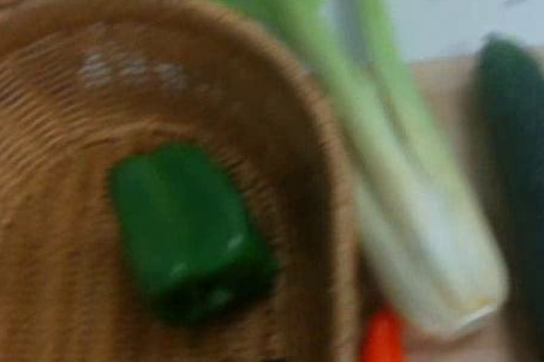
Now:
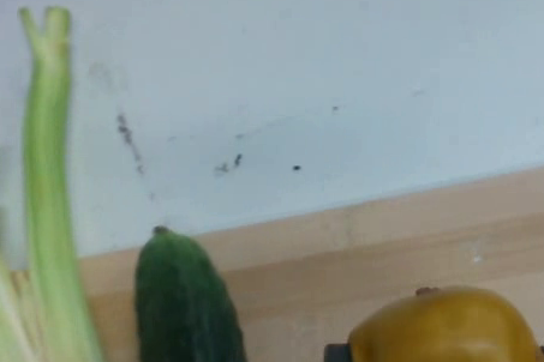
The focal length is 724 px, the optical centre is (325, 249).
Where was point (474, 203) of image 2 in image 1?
out of view
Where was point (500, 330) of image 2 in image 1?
out of view
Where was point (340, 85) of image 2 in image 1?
out of view
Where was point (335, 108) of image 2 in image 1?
out of view
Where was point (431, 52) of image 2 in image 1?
out of view
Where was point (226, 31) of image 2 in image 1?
out of view
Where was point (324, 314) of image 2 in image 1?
out of view
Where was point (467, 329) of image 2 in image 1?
out of view
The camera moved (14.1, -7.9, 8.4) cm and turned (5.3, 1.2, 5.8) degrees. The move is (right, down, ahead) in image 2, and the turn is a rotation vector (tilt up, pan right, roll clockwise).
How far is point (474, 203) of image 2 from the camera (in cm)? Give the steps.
Same point in image 1: out of view, so can't triangulate
Depth by eye: about 29.2 cm
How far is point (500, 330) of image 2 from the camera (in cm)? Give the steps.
Same point in image 1: out of view, so can't triangulate
Depth by eye: about 15.3 cm
